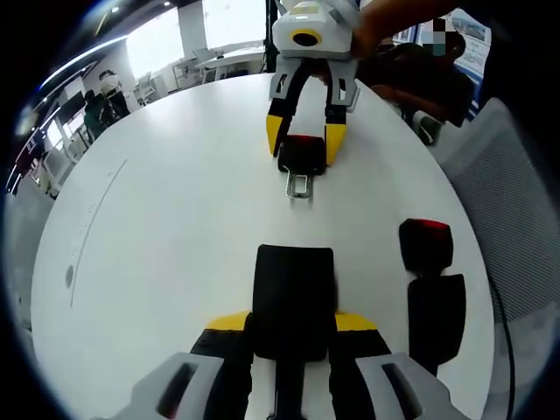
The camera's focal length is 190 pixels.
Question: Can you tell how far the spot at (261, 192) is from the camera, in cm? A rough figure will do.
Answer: 19

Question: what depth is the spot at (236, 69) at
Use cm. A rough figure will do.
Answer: 167

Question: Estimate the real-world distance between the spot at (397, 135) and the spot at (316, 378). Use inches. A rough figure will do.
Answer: 14

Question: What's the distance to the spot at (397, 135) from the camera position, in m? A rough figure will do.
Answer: 0.25

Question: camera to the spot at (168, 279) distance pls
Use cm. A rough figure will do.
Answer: 14

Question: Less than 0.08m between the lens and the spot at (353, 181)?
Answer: No

